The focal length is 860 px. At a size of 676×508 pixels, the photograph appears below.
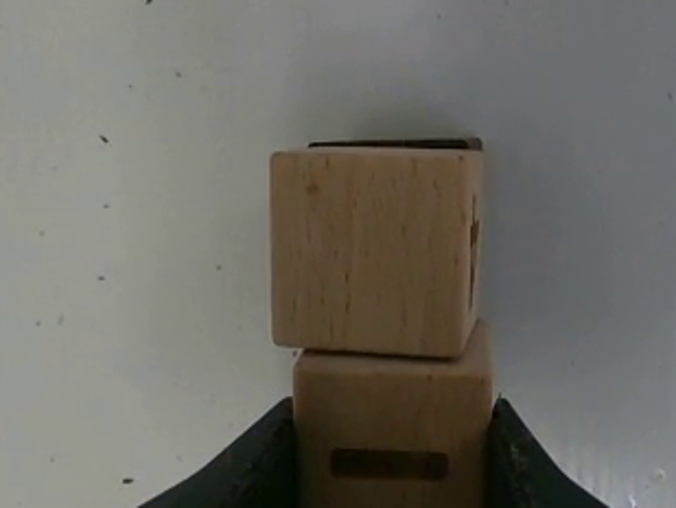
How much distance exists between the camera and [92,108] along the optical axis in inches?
7.86

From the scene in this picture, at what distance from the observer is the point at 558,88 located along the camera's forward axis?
174 mm

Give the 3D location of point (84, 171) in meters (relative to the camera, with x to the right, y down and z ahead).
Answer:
(-0.057, -0.018, 0.203)

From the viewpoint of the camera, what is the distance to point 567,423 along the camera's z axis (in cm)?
18.3

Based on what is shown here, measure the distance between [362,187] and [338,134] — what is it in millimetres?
62

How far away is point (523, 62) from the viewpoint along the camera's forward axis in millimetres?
175

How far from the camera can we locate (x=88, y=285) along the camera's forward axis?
0.677 feet

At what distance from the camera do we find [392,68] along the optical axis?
18.2cm

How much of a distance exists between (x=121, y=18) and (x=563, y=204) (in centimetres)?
10.3

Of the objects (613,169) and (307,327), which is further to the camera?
(613,169)

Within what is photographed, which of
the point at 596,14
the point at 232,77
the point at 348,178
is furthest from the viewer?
the point at 232,77

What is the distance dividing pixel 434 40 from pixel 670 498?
0.111 meters

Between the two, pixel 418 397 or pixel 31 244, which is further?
pixel 31 244

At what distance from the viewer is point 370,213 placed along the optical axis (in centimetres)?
12.6

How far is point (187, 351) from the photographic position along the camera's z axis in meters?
0.203

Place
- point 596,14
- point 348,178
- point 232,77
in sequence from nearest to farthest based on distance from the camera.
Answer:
point 348,178
point 596,14
point 232,77

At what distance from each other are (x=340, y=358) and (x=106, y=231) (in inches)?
3.59

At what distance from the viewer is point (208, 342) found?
0.660 ft

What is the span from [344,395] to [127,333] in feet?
0.296

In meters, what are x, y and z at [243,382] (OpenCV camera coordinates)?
(-0.021, 0.030, 0.200)

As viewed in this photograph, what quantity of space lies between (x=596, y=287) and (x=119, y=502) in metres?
0.126

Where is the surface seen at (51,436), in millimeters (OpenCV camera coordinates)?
(-70, 45, 215)

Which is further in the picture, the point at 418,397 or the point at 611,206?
the point at 611,206
